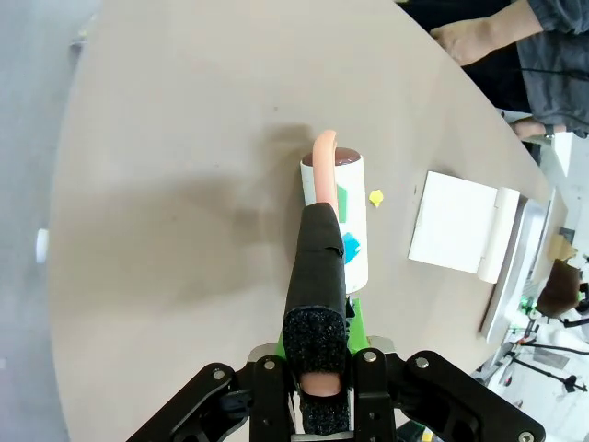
Depth reading at the spot at pixel (x=345, y=367)?
(A) 31.8 cm
(B) 10.4 cm
(C) 18.2 cm
(D) 55.8 cm
B

Tell me if the spot at pixel (x=565, y=193) is nearer to the camera than 100 cm.
(A) No
(B) Yes
A

In terms of depth, which comes first from the camera: the spot at pixel (x=75, y=305) or the spot at pixel (x=534, y=348)?
(A) the spot at pixel (x=75, y=305)
(B) the spot at pixel (x=534, y=348)
A

The spot at pixel (x=443, y=18) — depth?
(A) 23.3 cm
(B) 93.4 cm
(C) 46.6 cm
C

From the camera, how far is the spot at pixel (x=167, y=21)?
(A) 15.1 cm
(B) 27.7 cm
A

Let me check the distance from the spot at pixel (x=75, y=305) to the spot at pixel (x=409, y=322).
(A) 39.1 cm
(B) 120.1 cm
(C) 68.6 cm
A

Estimate the camera's range to the spot at pixel (x=409, y=322).
(A) 42.6 cm
(B) 90.8 cm
(C) 20.0 cm
(D) 9.4 cm
A

I want to know how far the spot at pixel (x=345, y=367) is from the spot at pixel (x=565, y=193).
(A) 400.9 cm
(B) 1600.7 cm
(C) 801.1 cm
A

